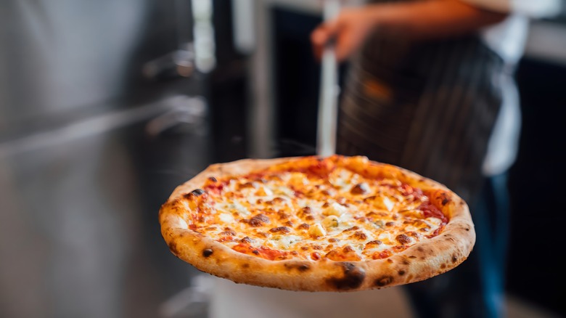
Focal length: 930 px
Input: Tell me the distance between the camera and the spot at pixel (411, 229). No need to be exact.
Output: Looking through the camera, the spot at pixel (411, 229) is about 35 inches away.
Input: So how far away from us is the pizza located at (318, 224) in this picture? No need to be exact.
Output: Along the camera's viewing axis, the pizza located at (318, 224) is 34 inches out.
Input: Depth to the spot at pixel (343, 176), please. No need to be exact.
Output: In camera coordinates, the spot at pixel (343, 176) has a depth of 38 inches.
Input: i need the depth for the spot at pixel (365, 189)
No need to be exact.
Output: The range from the camera to the spot at pixel (365, 189) is 37 inches.
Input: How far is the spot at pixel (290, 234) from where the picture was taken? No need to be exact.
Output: The estimated depth of the spot at pixel (290, 234) from the camera is 34 inches.
